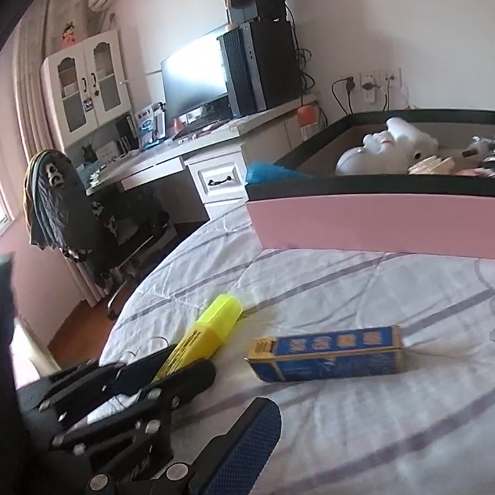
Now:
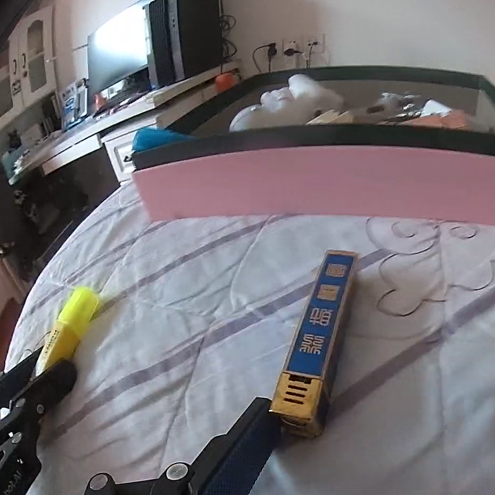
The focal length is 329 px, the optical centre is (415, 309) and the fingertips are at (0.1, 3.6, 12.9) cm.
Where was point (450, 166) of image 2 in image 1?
out of view
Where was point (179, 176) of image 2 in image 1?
[292, 210]
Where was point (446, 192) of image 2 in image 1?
out of view
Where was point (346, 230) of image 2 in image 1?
[457, 270]
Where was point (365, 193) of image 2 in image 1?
[473, 237]
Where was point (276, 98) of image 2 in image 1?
[378, 141]
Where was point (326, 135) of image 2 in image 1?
[433, 184]
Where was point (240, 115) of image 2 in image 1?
[346, 156]
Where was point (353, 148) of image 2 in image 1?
[459, 197]
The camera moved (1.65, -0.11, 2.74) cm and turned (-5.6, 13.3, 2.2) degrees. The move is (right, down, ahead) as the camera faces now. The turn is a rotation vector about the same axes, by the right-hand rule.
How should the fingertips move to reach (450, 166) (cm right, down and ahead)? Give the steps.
In image 1: out of view, so can't triangulate
Estimated depth ≈ 16.5 cm
Right of the camera ≈ 1.9 cm
Down from the camera ≈ -7.7 cm
Offset = (right, down, depth) - fingertips = (1.9, -7.7, 16.5) - (0.1, 3.6, 12.9) = (1.8, -11.3, 3.6) cm
Between the fingers? no
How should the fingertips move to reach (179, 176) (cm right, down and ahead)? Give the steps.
In image 1: (292, 210)
Lens distortion: too large to triangulate
Estimated depth ≈ 16.0 cm
Right of the camera ≈ -15.3 cm
Down from the camera ≈ -8.7 cm
Offset = (right, down, depth) - fingertips = (-15.3, -8.7, 16.0) - (0.1, 3.6, 12.9) = (-15.4, -12.3, 3.1) cm
Between the fingers? no
